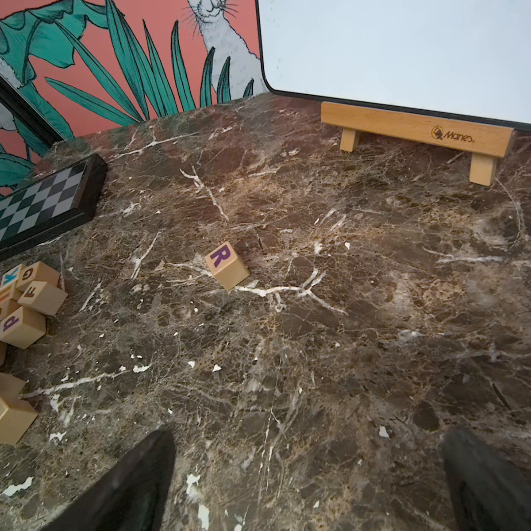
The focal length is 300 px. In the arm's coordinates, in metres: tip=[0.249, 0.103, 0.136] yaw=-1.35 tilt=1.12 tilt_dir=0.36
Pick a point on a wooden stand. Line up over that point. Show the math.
Wooden stand: pixel (416, 131)
Going straight down, the gripper lands at: (360, 477)
Error right in the image ≈ 0.087 m
Error up in the image ≈ 0.250 m
Image right, in the arm's axes = (cos(yaw), sin(yaw)) = (cos(-1.35), sin(-1.35)) = (0.219, -0.976)
Image up, in the arm's axes = (-sin(yaw), cos(yaw)) = (0.976, 0.219)
Move = error right × image right + error up × image up = 0.087 × (0.219, -0.976) + 0.250 × (0.976, 0.219) = (0.263, -0.030) m
Goal = tip + move = (0.249, 0.103) + (0.263, -0.030) = (0.512, 0.073) m
Distance to move = √(0.263² + (-0.030)²) = 0.265 m
Already lined up (within 0.02 m)? 0.265 ≥ 0.02, so no
